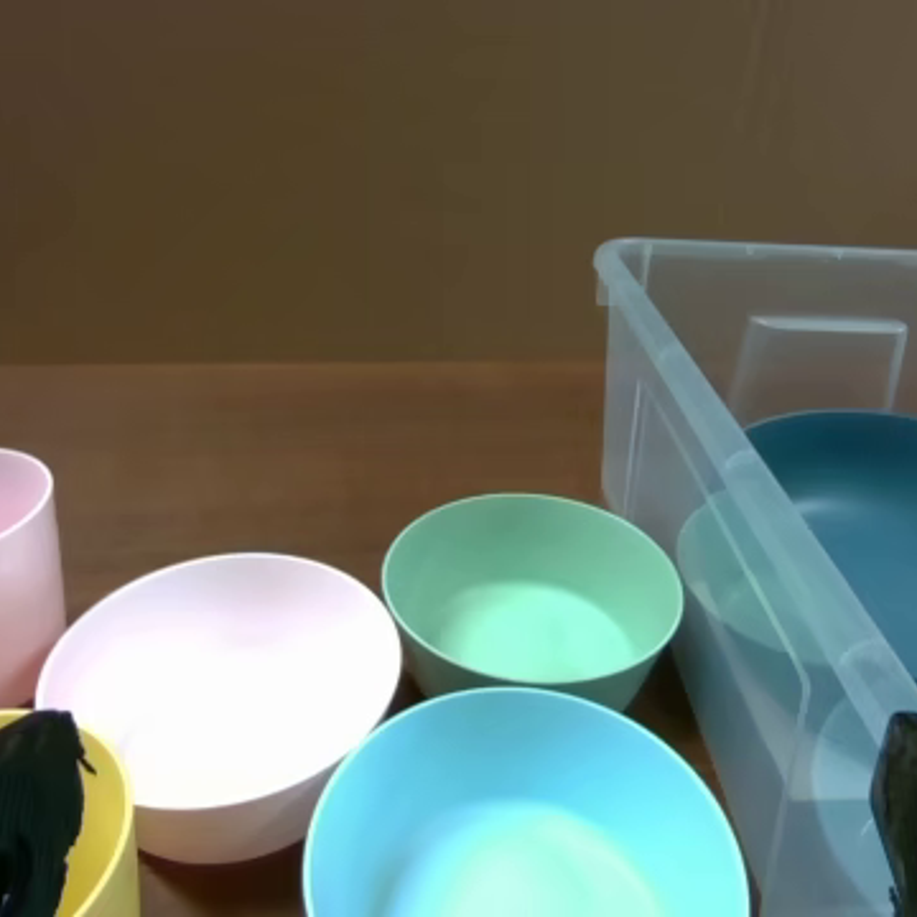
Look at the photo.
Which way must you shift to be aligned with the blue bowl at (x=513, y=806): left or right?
Right
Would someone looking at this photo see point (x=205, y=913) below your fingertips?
Yes
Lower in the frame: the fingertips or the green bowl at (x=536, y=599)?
The fingertips
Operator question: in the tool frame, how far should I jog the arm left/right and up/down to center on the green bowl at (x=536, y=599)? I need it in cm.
Right by 2.4 cm, down by 15.4 cm
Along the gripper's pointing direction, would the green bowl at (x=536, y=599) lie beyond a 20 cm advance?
Yes
